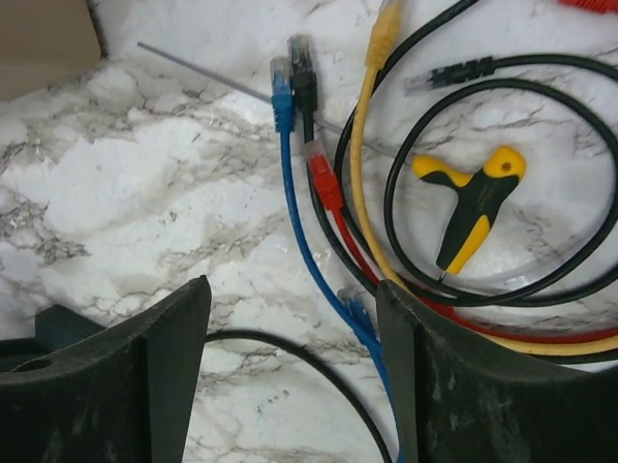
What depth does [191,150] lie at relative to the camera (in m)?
0.288

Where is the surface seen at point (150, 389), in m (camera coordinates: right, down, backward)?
(-0.037, 0.037, -0.093)

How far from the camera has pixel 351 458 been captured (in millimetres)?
323

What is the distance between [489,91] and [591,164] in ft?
0.214

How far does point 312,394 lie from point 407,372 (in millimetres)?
235

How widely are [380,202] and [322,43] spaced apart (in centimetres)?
10.0

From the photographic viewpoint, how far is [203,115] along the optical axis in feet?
0.908

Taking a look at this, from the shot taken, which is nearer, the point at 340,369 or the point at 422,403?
the point at 422,403

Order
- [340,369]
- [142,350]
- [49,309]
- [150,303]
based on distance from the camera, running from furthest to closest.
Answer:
[49,309] > [150,303] > [340,369] > [142,350]

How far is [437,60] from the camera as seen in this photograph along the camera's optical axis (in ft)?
0.718

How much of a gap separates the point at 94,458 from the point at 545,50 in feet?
0.796

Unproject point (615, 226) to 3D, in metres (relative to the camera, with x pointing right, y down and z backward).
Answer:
(0.163, -0.002, -0.214)

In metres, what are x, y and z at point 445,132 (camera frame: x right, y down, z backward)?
(0.077, -0.056, -0.228)

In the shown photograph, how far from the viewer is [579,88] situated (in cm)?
20.1

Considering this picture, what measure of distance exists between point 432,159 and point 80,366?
0.658ft

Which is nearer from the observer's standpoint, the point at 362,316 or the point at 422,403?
the point at 422,403

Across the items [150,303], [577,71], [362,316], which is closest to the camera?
[577,71]

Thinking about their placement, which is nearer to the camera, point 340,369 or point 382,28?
point 382,28

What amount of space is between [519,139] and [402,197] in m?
0.070

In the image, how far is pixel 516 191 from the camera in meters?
0.225

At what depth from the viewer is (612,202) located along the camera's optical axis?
211mm

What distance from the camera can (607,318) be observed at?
229 millimetres

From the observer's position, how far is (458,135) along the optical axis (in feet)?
0.745
